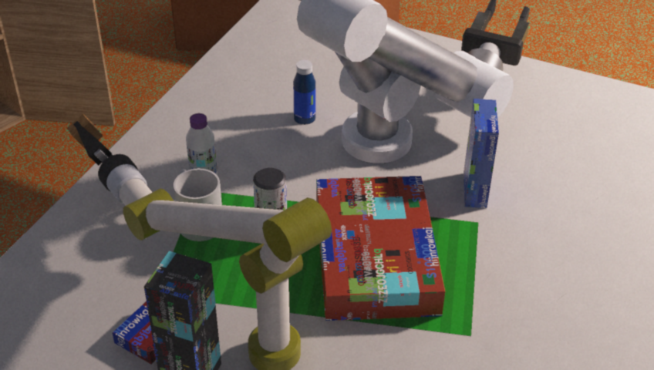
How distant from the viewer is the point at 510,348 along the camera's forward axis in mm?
1475

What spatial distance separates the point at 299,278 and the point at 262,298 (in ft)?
0.761

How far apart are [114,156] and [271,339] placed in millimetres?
420

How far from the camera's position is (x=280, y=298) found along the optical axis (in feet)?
4.433

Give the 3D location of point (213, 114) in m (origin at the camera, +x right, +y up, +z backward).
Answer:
(-0.223, 0.138, -1.908)

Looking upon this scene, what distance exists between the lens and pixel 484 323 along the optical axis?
1.511 m

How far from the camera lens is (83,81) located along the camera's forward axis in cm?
277.2

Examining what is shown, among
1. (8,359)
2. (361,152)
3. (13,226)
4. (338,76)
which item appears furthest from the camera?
(13,226)

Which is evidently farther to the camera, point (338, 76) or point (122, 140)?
point (338, 76)

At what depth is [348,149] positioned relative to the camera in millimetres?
1810

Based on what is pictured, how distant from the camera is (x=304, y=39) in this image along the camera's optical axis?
211.2 centimetres

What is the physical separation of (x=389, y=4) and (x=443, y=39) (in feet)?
2.852

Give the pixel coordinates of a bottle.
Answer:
[304, 93]

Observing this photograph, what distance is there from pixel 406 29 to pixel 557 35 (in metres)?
1.760

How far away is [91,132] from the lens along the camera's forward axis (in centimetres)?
167.8

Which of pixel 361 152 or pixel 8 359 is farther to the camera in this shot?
pixel 361 152

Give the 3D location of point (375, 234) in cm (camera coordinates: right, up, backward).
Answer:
(7.9, -8.0, -157.5)

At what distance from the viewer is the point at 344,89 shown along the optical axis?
176.0 centimetres
